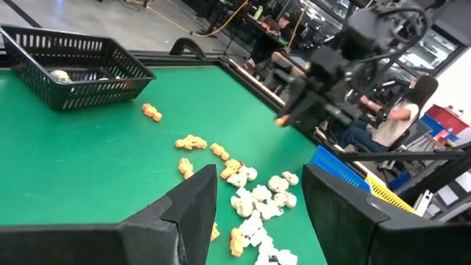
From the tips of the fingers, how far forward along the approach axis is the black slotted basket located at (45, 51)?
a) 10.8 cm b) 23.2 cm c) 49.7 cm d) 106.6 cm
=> b)
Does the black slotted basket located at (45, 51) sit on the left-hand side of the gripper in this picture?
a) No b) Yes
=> b)
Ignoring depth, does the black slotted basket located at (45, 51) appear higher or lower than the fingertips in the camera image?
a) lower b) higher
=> b)
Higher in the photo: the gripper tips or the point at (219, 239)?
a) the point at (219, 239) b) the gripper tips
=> b)
